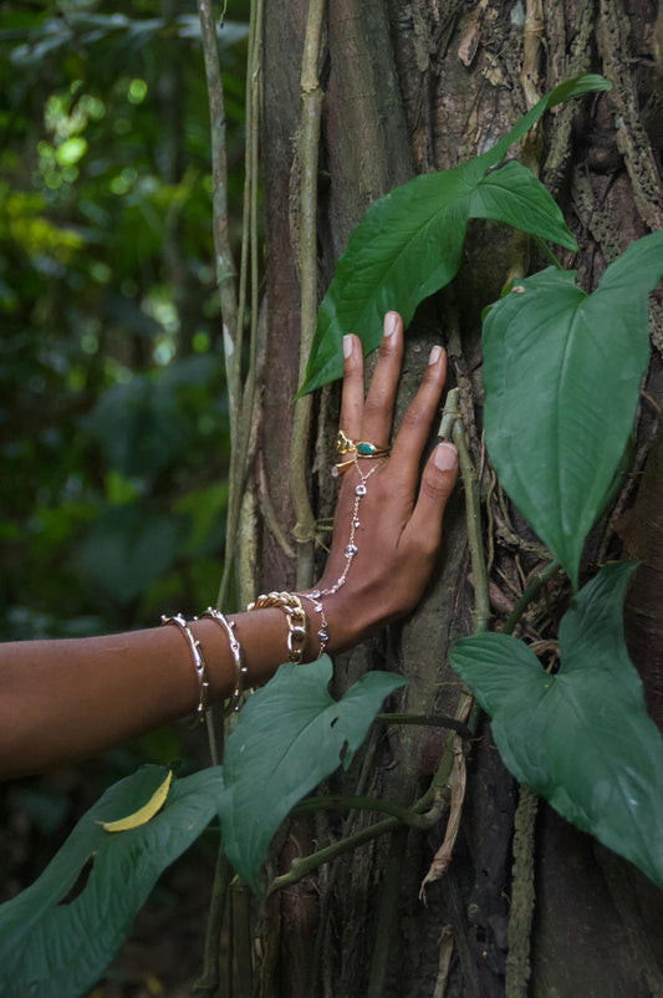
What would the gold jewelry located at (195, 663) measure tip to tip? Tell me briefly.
Maybe 2.4 in.

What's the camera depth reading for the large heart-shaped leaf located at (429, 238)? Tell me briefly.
Close to 30.3 in.

